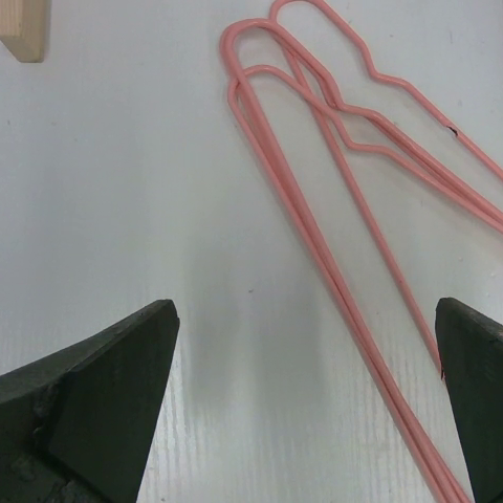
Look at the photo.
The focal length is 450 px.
Quick one: is the wooden post leftward of the tool tip? -> Yep
How far from the camera would you say the wooden post is, in millimetres? -> 226 millimetres
